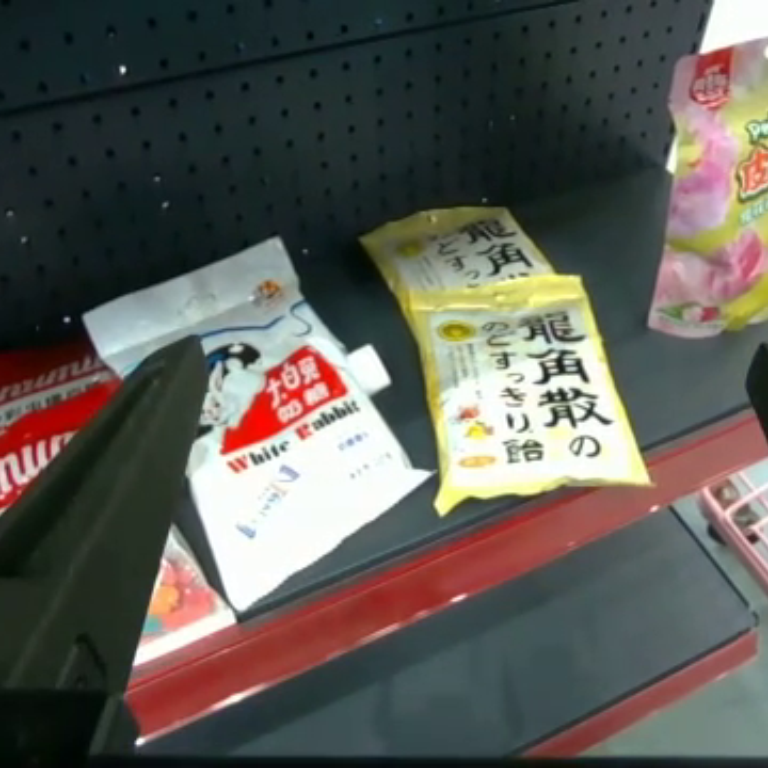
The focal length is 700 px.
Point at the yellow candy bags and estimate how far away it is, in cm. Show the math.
Location: (528, 395)
Edges: (430, 403), (608, 378)
Span in the image = sqrt((608 - 430)**2 + (403 - 378)**2) = 180 px
Actual span ~ 11.9 cm
Distance = focal length * actual span / span in the image = 700 * 11.9 / 180 = 46.3 cm
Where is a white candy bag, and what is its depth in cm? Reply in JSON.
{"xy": [282, 438], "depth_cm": 41.3}
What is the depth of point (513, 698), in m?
0.729
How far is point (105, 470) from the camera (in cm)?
9.4
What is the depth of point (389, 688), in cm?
72.9
